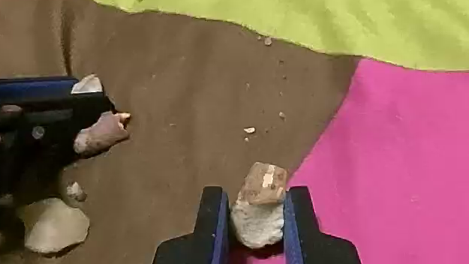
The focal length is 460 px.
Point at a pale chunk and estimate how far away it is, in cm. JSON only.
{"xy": [259, 215], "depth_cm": 12.1}
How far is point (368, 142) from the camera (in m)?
0.150
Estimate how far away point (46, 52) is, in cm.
21.3
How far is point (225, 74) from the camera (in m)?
0.188
